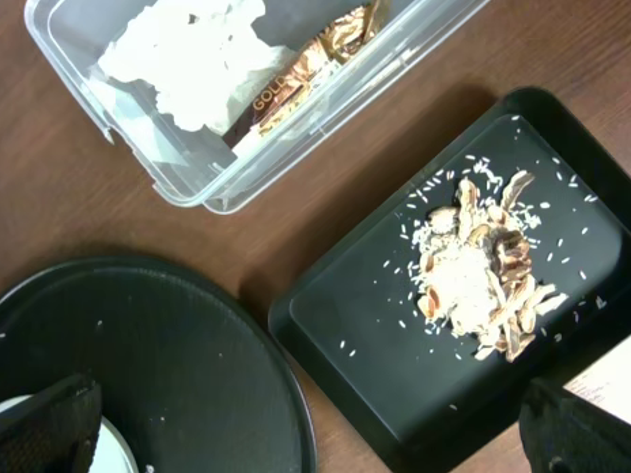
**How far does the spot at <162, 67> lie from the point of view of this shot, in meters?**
Close to 0.344 meters.

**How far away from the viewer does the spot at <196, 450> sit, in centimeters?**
39.7 centimeters from the camera.

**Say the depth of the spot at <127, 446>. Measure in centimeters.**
It's 40.3 centimeters away.

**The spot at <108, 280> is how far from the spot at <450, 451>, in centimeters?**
Best guess: 32.8 centimeters.

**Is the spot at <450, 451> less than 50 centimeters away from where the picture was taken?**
Yes

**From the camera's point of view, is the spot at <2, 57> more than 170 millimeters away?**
Yes

